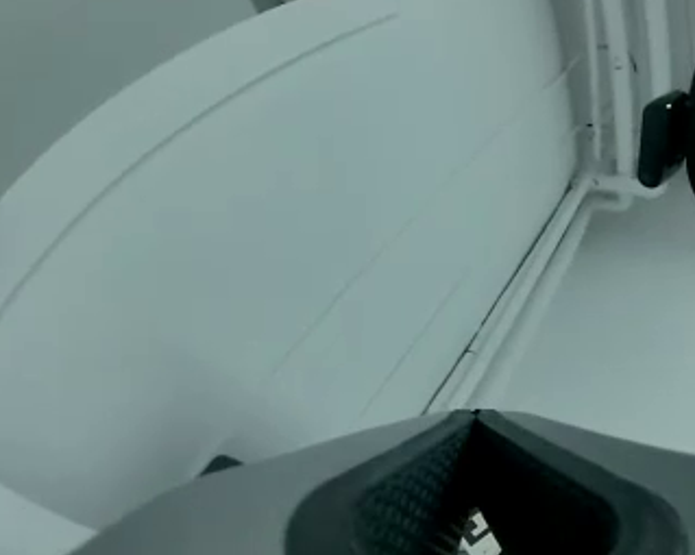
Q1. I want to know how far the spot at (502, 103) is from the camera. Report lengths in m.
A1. 0.913

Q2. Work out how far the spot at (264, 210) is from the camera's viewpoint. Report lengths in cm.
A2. 61.7

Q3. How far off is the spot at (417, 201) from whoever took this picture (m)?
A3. 0.818

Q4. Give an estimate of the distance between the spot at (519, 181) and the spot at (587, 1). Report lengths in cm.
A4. 83.6

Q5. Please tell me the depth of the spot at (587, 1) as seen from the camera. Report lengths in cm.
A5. 79.7

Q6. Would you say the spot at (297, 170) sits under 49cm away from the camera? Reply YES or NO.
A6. NO

